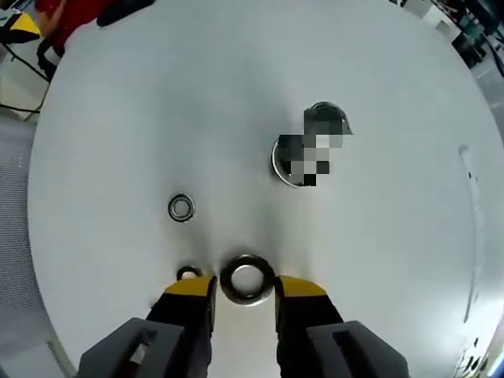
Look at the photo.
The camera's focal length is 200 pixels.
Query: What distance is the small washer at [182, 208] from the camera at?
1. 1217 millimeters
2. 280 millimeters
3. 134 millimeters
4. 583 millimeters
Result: 3. 134 millimeters
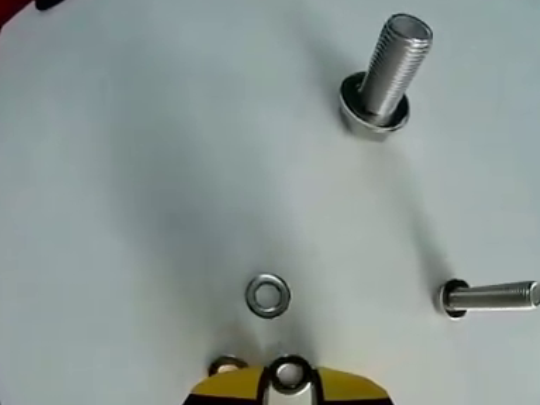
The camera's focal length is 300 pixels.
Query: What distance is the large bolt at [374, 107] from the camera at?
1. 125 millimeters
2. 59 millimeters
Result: 1. 125 millimeters
